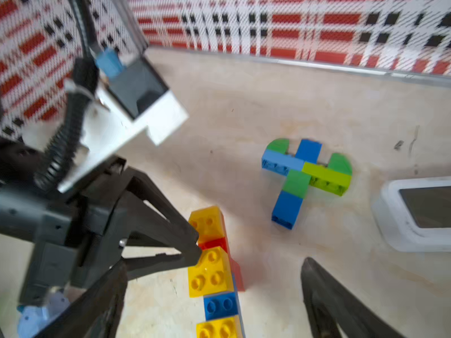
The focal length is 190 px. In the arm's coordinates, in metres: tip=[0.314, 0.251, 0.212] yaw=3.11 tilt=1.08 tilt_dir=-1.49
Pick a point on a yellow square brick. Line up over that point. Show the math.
Yellow square brick: pixel (207, 221)
Spot straight below the gripper: (230, 286)
Gap right in the image ≈ -0.023 m
Gap up in the image ≈ 0.055 m
Image right, in the arm's axes = (cos(yaw), sin(yaw)) = (cos(3.11), sin(3.11)) = (-1.000, 0.032)
Image up, in the arm's axes = (-sin(yaw), cos(yaw)) = (-0.032, -1.000)
Move = gap right * image right + gap up * image up = -0.023 * (-1.000, 0.032) + 0.055 * (-0.032, -1.000) = (0.021, -0.056) m
Goal = tip + move = (0.314, 0.251) + (0.021, -0.056) = (0.335, 0.195) m
Distance to move = sqrt(0.021^2 + (-0.056)^2) = 0.060 m
Lined up to begin with (within 0.02 m)? 0.060 >= 0.02, so no
